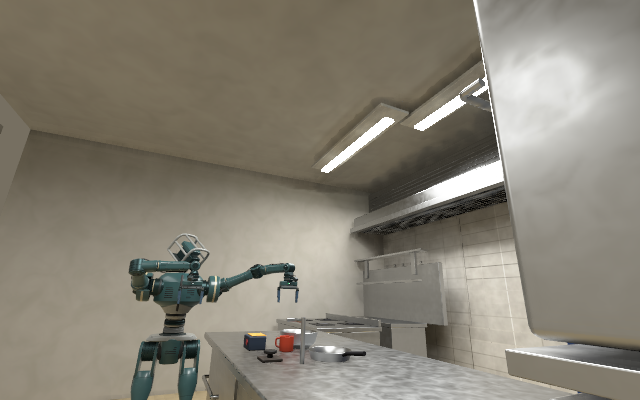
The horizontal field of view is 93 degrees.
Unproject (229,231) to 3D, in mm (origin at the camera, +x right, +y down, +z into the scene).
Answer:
(-1414, 492, 4779)

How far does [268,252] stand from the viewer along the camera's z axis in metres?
4.953

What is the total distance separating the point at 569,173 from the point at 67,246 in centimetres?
499.7

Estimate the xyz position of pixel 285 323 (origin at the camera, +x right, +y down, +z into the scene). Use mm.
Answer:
(-478, 1712, 4239)

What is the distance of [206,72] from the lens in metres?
2.930

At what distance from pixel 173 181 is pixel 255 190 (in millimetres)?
1249

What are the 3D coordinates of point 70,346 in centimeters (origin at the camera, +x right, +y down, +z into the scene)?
(-296.7, 174.2, 363.7)

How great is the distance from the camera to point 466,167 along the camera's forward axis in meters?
4.016

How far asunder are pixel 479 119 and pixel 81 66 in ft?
13.756

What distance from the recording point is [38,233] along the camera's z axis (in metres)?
3.789

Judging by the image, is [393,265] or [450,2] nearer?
[450,2]

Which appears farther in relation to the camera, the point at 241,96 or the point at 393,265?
the point at 393,265

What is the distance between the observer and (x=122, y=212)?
13.885ft

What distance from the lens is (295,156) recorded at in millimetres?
4640

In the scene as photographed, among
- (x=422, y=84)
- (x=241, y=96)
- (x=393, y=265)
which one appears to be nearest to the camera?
(x=422, y=84)

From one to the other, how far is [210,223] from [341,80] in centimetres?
296.4

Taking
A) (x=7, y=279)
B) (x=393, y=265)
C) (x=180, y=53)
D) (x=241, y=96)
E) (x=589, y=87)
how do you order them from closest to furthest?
(x=589, y=87) < (x=180, y=53) < (x=241, y=96) < (x=7, y=279) < (x=393, y=265)

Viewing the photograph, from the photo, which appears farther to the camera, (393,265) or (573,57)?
(393,265)

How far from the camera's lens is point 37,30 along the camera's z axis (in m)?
2.502

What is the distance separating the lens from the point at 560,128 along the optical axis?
0.367 m

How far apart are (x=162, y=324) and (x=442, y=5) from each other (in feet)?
15.334

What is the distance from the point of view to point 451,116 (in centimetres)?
353.8

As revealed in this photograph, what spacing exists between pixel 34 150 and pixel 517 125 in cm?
539.5
